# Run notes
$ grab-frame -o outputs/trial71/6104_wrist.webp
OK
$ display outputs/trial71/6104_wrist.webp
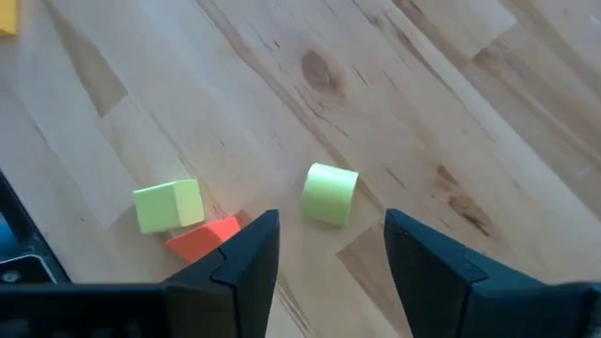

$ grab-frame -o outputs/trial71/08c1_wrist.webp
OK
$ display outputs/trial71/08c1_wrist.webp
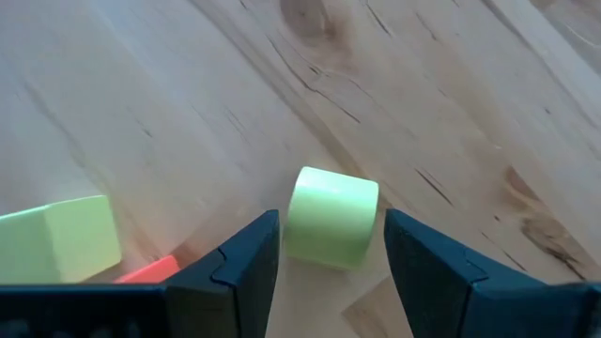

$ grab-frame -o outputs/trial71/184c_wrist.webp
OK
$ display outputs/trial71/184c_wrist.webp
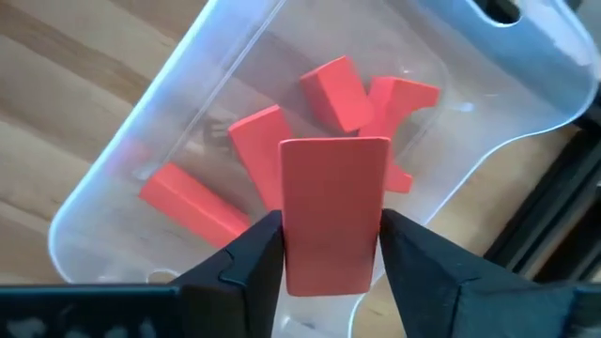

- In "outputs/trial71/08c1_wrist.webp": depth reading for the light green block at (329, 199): 10.5 cm
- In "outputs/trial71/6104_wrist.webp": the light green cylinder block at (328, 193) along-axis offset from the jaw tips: 7.0 cm
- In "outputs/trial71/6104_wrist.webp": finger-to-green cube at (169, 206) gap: 12.4 cm
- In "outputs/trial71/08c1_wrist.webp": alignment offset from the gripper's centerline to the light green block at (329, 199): 0.3 cm left, then 0.9 cm up
